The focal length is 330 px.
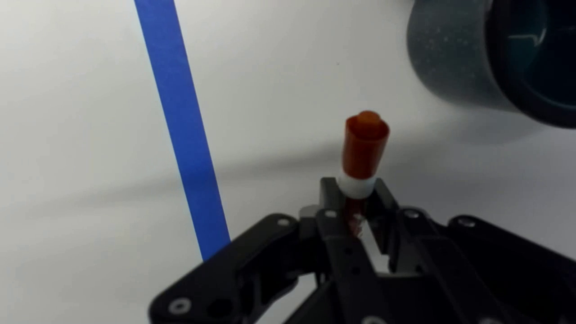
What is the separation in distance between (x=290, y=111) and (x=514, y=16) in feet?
0.500

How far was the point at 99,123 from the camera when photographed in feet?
0.703

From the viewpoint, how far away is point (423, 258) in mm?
95

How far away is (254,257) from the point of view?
101 millimetres

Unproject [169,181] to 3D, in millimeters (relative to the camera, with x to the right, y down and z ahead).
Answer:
(-82, 12, 228)

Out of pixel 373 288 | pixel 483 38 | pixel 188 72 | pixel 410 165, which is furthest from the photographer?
pixel 410 165

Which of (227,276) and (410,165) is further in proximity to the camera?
(410,165)

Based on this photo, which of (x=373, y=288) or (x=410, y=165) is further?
(x=410, y=165)

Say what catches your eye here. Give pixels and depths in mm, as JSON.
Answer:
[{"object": "cap", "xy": [366, 150], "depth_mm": 128}, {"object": "strip", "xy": [180, 112], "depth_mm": 216}]

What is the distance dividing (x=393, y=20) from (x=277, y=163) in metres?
0.120

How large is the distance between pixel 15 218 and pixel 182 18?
17.7 cm

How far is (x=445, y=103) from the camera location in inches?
9.00

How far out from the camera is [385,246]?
140mm

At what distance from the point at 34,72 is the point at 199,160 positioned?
11.2 centimetres

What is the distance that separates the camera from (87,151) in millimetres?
218

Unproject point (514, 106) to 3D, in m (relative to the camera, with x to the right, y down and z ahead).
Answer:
(0.100, -0.025, 0.147)

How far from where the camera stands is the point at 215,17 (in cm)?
20.4

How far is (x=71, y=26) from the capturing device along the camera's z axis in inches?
7.83
